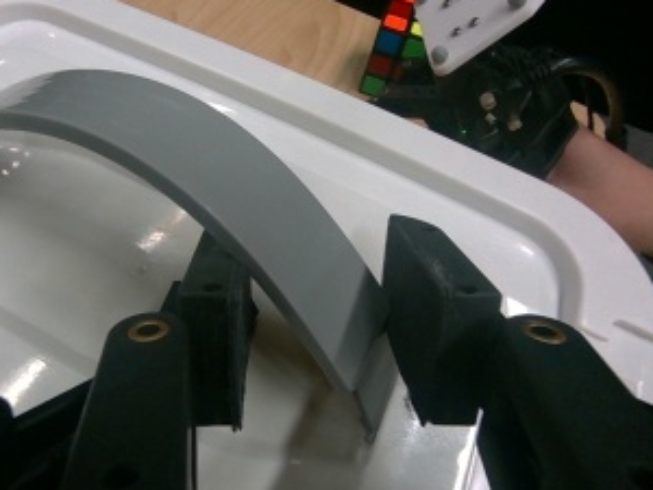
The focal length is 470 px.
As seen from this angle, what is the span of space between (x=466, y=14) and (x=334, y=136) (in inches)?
3.41

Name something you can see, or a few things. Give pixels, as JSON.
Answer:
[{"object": "glossy white plastic lid", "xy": [83, 262]}]

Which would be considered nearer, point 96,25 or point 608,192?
point 96,25

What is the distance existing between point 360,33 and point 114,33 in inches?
11.43

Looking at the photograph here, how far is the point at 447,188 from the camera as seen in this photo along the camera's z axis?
0.170 meters

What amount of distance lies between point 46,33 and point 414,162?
13.8cm

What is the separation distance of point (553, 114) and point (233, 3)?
294mm

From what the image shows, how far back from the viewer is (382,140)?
0.551ft

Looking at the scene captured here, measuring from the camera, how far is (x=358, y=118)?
0.169 meters

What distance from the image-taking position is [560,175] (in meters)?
0.265

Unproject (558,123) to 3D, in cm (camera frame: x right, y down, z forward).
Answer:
(10.3, -5.5, 22.4)

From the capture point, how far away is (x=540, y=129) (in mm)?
224

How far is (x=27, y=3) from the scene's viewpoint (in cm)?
15.2

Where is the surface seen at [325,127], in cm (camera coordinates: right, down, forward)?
(-0.1, -4.1, 16.7)

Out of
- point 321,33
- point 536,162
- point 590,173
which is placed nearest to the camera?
point 536,162

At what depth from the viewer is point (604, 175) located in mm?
263

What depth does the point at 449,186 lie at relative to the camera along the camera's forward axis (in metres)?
0.170

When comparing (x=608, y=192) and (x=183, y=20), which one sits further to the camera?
(x=183, y=20)
